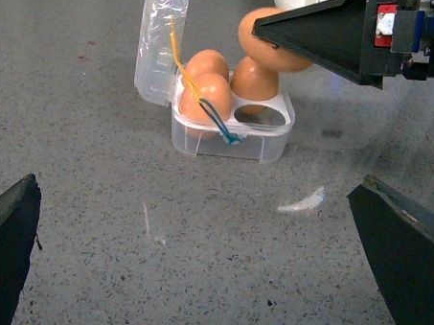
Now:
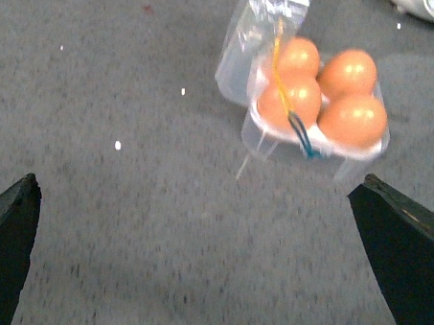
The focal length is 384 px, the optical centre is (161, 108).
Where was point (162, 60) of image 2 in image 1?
[96, 94]
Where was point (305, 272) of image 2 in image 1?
[237, 240]
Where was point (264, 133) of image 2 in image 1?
[186, 129]
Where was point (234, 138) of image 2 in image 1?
[165, 144]
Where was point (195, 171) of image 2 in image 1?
[129, 173]
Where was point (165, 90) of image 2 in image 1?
[99, 115]
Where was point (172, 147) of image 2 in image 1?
[107, 157]
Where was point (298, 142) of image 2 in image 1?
[217, 130]
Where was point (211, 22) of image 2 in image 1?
hidden
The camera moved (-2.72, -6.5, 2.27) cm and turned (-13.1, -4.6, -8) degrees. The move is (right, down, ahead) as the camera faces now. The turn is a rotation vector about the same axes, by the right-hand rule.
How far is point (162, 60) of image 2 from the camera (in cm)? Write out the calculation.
Same point in image 1: (96, 94)
Lens distortion: small
With the camera's turn undone = (96, 94) rotated by (13.1, 4.6, 8) degrees = (134, -3)
Shift in y = -3 - 60 = -63 px
Pixels from centre = -3 - 108 = -111 px
Depth = (focal length * move down - pixels from centre * move ahead) / shift = (384 * (-6.5) - (-111) * 2.27) / (-63) = (-2496 - (-251.97)) / (-63) = -2244.03 / (-63) = 35.6 cm
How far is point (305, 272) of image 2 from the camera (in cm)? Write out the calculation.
Same point in image 1: (237, 240)
Lens distortion: small
With the camera's turn undone = (237, 240) rotated by (13.1, 4.6, 8) degrees = (252, 160)
Shift in y = 160 - 272 = -112 px
Pixels from centre = 160 - 108 = 52 px
Depth = (focal length * move down - pixels from centre * move ahead) / shift = (384 * (-6.5) - 52 * 2.27) / (-112) = (-2496 - 118.04) / (-112) = -2614.04 / (-112) = 23.3 cm
